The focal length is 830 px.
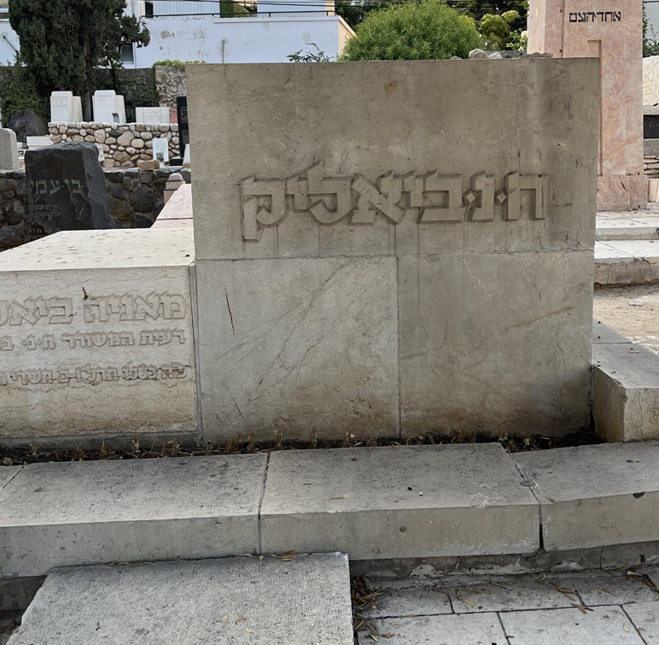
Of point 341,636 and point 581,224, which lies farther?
point 581,224

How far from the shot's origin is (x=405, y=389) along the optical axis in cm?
356

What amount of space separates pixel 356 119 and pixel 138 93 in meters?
29.3

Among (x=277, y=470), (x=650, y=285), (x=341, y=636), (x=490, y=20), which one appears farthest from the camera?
(x=490, y=20)

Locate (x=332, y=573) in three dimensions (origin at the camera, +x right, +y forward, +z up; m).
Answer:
(0.01, 2.73, -0.82)

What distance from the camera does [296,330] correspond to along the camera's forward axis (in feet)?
11.4

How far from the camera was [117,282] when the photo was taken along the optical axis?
3393 millimetres

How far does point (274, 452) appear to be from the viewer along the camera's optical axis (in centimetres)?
339

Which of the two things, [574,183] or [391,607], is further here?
[574,183]

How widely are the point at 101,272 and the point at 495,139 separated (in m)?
1.69

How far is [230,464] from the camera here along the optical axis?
3.28 metres

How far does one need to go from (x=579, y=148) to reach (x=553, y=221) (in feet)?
1.04

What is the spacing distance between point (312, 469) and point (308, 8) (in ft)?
128

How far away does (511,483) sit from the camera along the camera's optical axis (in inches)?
119

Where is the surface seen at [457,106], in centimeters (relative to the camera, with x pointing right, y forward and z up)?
(52, 336, 88)

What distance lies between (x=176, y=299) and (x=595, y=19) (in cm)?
1001

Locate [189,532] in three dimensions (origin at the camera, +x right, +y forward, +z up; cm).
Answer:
(-47, 283, -71)

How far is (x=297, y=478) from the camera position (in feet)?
10.2

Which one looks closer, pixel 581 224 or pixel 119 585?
pixel 119 585

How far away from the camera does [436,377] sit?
3.56 m

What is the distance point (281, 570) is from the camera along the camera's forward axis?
2759mm

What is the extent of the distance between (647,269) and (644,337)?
2265 mm

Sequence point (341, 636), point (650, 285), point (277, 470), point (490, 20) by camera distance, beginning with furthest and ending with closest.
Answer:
point (490, 20) → point (650, 285) → point (277, 470) → point (341, 636)
